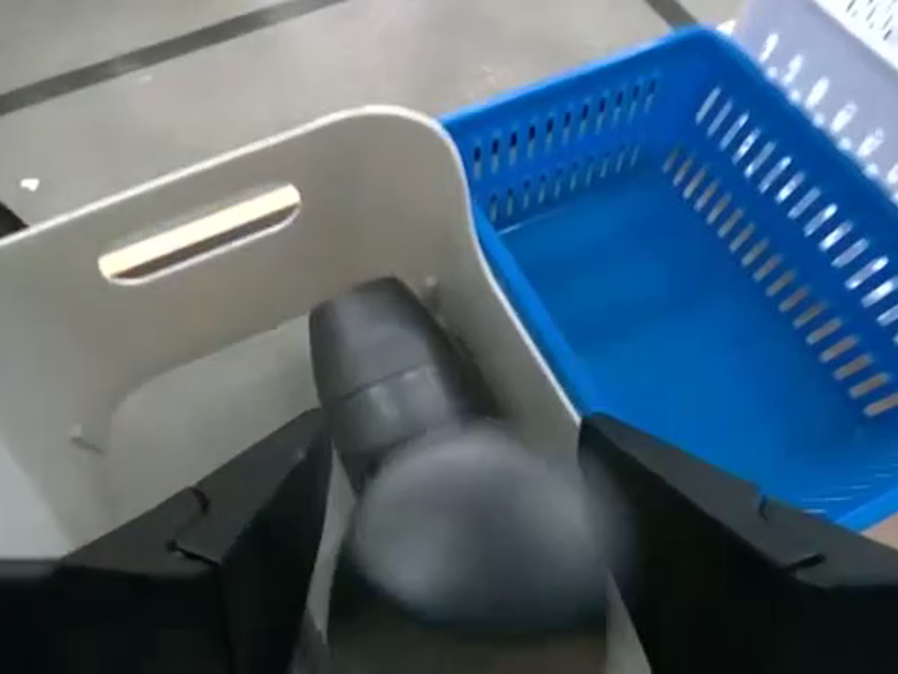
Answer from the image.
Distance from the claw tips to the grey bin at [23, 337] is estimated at 12.2 centimeters.
